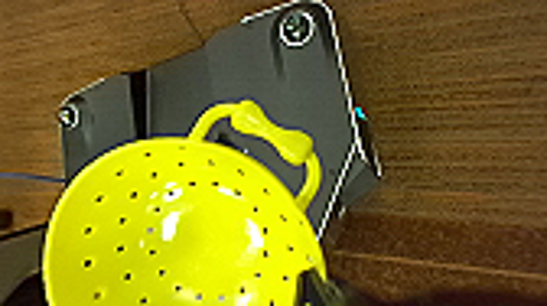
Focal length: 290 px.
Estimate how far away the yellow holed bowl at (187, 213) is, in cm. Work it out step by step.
Real size ≈ 12.4 cm
Edge pixels: (56, 213), (301, 213)
Apparent size = 301 - 56 = 245 px
Distance = focal length · real size / apparent size = 290 · 12.4 / 245 = 14.7 cm
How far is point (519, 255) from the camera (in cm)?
61.6
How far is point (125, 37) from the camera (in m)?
0.906
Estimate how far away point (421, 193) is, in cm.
65.1
